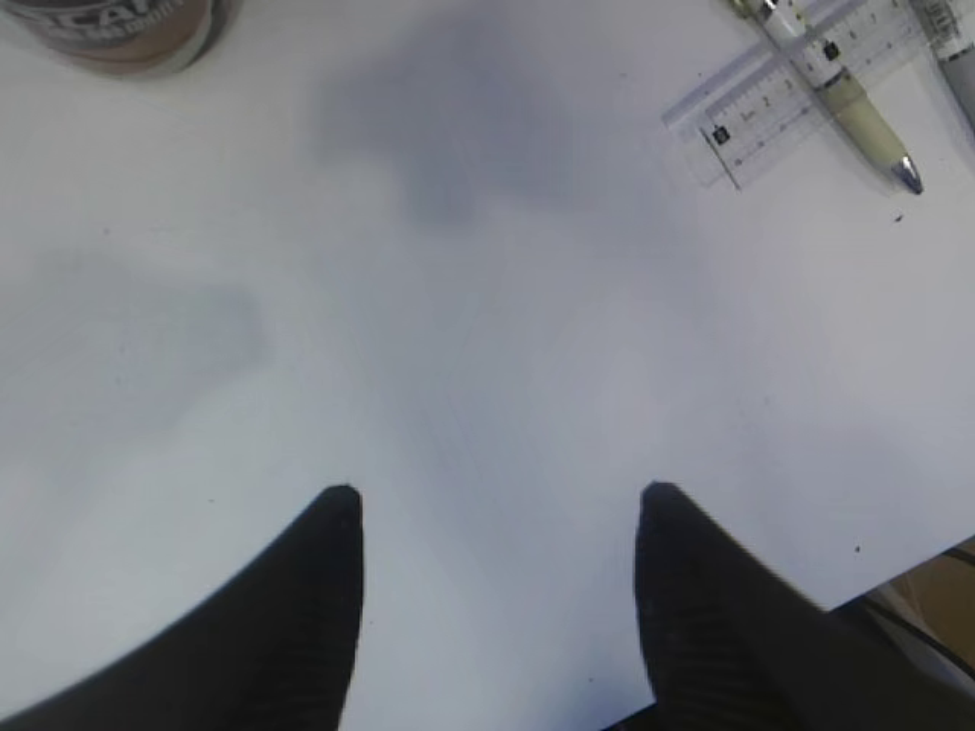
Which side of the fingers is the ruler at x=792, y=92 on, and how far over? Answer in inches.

right by 4.1

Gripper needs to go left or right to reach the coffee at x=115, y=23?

left

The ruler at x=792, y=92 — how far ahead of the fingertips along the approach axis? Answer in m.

0.181

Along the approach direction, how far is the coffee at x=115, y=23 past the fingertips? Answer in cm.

9.4

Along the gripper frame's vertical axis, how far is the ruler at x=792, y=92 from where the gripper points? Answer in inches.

up by 2.3

